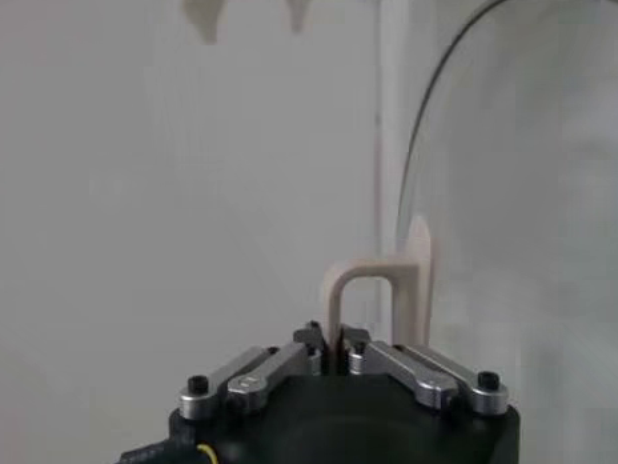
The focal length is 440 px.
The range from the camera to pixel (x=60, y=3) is 0.559 meters.
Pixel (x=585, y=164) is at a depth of 0.204 meters.
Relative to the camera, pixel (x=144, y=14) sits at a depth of 0.568 meters.
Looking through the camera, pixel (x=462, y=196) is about 0.338 meters away.
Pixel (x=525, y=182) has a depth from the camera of 0.252 meters.
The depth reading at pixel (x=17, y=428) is 0.624 meters.
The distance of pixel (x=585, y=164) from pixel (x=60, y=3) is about 0.633 meters.
